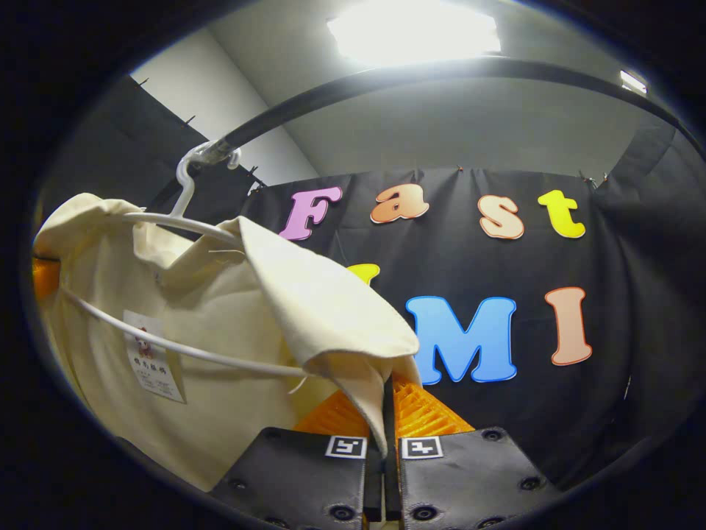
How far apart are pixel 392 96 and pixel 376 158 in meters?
0.85

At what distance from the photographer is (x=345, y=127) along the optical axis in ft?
6.47

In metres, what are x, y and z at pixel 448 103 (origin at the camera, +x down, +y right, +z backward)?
(-1.607, 0.761, -1.457)

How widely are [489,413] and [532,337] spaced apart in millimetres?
304

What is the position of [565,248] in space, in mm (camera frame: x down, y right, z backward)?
(-78, 776, -606)

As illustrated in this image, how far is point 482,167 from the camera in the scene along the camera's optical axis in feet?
3.12

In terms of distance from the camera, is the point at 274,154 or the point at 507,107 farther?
the point at 274,154

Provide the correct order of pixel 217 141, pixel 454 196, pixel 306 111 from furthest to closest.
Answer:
pixel 454 196
pixel 217 141
pixel 306 111

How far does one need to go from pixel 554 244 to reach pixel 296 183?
4.152 feet

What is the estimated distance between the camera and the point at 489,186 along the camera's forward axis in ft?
2.81

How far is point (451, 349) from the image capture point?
606 mm

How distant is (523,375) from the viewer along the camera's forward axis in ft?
1.64

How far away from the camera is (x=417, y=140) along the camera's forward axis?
1955 mm

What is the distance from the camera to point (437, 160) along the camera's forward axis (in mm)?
2122

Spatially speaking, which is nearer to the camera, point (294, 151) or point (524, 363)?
point (524, 363)

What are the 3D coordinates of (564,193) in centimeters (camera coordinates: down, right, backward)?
(-39.3, 96.1, -71.4)

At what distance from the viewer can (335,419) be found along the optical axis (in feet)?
0.28

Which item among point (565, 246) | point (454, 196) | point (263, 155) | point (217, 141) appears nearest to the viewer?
point (217, 141)

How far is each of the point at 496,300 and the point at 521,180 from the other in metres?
0.70

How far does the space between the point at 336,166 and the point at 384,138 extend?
713 mm

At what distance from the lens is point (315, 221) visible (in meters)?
0.99

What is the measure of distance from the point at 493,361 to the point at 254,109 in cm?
267.8
